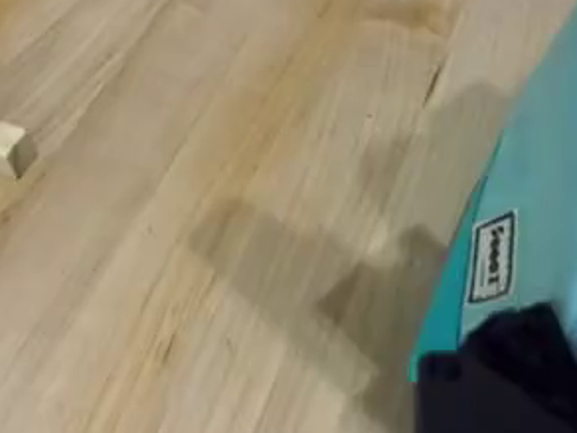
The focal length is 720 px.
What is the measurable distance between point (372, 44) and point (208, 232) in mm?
132

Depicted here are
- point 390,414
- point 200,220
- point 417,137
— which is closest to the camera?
point 390,414

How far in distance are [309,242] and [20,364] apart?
0.368ft

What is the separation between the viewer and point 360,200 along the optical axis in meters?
0.304

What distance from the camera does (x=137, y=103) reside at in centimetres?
33.6

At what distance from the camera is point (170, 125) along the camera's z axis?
0.329 meters

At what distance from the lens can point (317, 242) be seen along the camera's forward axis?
292 millimetres

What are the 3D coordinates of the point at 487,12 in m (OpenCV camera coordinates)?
(0.103, -0.106, 0.372)

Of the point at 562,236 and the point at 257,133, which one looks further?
the point at 257,133

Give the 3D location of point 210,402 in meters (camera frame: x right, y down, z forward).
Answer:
(-0.027, 0.065, 0.254)

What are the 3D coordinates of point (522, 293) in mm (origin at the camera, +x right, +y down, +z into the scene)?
(73, 24, 216)

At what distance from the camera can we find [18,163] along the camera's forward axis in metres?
0.312

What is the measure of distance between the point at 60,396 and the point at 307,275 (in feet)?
0.316

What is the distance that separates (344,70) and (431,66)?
0.043 meters

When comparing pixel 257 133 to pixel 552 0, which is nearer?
pixel 257 133

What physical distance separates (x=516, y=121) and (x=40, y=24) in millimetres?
229

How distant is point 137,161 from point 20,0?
11.6 centimetres

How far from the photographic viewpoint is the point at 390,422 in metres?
0.247

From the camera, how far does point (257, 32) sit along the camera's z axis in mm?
363

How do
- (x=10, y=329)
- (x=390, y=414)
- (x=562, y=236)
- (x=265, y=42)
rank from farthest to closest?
1. (x=265, y=42)
2. (x=10, y=329)
3. (x=390, y=414)
4. (x=562, y=236)

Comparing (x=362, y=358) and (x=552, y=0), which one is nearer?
(x=362, y=358)

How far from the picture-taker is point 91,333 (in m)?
0.272

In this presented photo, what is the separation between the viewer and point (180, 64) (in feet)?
1.151
